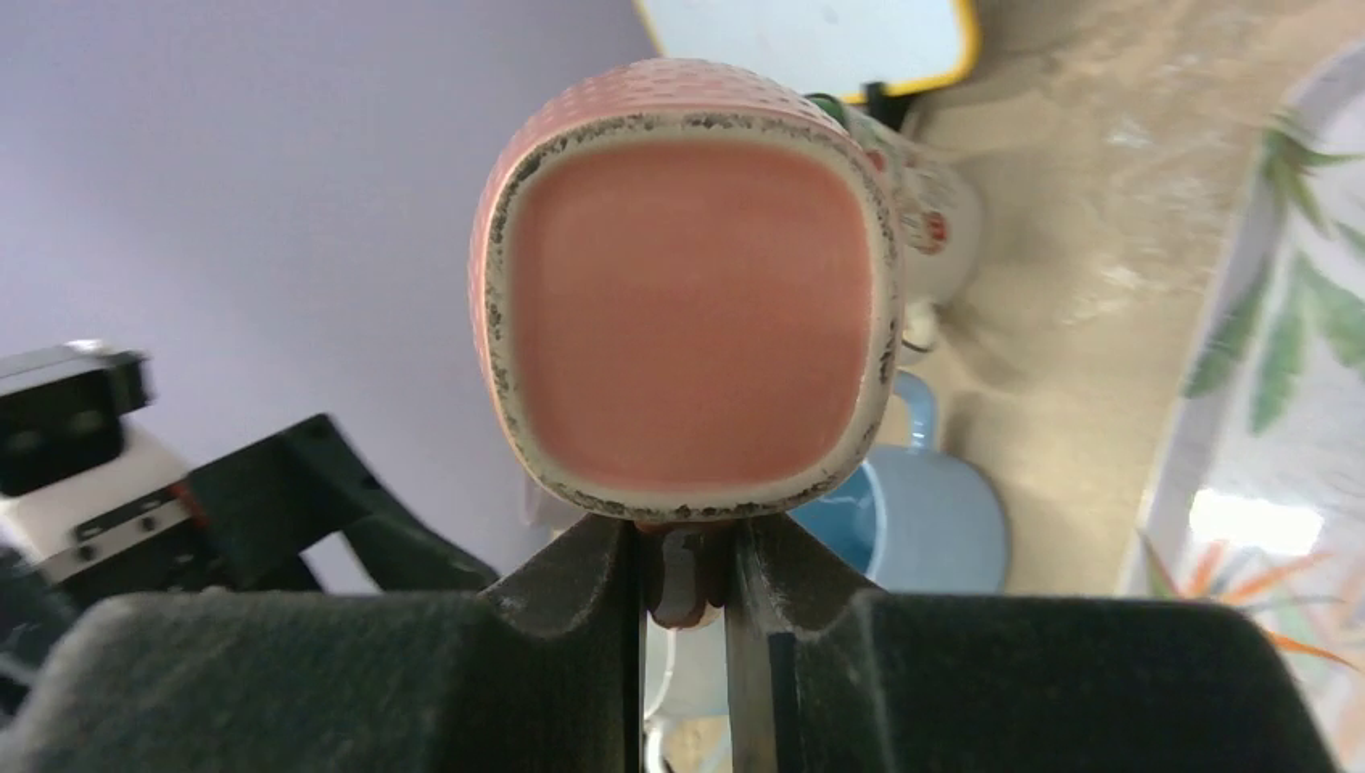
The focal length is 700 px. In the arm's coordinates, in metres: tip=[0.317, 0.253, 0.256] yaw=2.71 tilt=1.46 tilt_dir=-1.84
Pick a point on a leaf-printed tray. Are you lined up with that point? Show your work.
Leaf-printed tray: pixel (1248, 543)
Going straight down, the gripper lands at: (1207, 592)
Gap right in the picture ≈ 0.020 m
Gap up in the picture ≈ 0.015 m
Picture right, in the arm's axes = (cos(yaw), sin(yaw)) = (cos(2.71), sin(2.71)) = (-0.908, 0.418)
Picture up, in the arm's axes = (-sin(yaw), cos(yaw)) = (-0.418, -0.908)
Move = gap right · picture right + gap up · picture up = 0.020 · (-0.908, 0.418) + 0.015 · (-0.418, -0.908) = (-0.024, -0.005) m
Goal = tip + move = (0.317, 0.253) + (-0.024, -0.005) = (0.293, 0.248) m
Length of the move = √((-0.024)² + (-0.005)²) = 0.025 m
Lined up (within 0.02 m)? 0.025 ≥ 0.02, so no
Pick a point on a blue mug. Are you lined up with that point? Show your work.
Blue mug: pixel (911, 524)
Going straight down, the gripper lands at: (1207, 592)
Gap right in the picture ≈ -0.079 m
Gap up in the picture ≈ 0.036 m
Picture right, in the arm's axes = (cos(yaw), sin(yaw)) = (cos(2.71), sin(2.71)) = (-0.908, 0.418)
Picture up, in the arm's axes = (-sin(yaw), cos(yaw)) = (-0.418, -0.908)
Move = gap right · picture right + gap up · picture up = -0.079 · (-0.908, 0.418) + 0.036 · (-0.418, -0.908) = (0.057, -0.066) m
Goal = tip + move = (0.317, 0.253) + (0.057, -0.066) = (0.374, 0.187) m
Length of the move = √(0.057² + (-0.066)²) = 0.087 m
Lined up (within 0.02 m)? 0.087 ≥ 0.02, so no
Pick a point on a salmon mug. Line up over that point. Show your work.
Salmon mug: pixel (689, 290)
Going straight down, the gripper lands at: (1207, 592)
Gap right in the picture ≈ 0.061 m, ignoring height (the point only appears left of the landing spot because of the viewpoint)
Gap up in the picture ≈ -0.005 m, ignoring height (the point only appears above the landing spot because of the viewpoint)
Picture right, in the arm's axes = (cos(yaw), sin(yaw)) = (cos(2.71), sin(2.71)) = (-0.908, 0.418)
Picture up, in the arm's axes = (-sin(yaw), cos(yaw)) = (-0.418, -0.908)
Move = gap right · picture right + gap up · picture up = 0.061 · (-0.908, 0.418) + (-0.005) · (-0.418, -0.908) = (-0.053, 0.030) m
Goal = tip + move = (0.317, 0.253) + (-0.053, 0.030) = (0.264, 0.283) m
Length of the move = √((-0.053)² + 0.030²) = 0.061 m
Already lined up (within 0.02 m)? 0.061 ≥ 0.02, so no
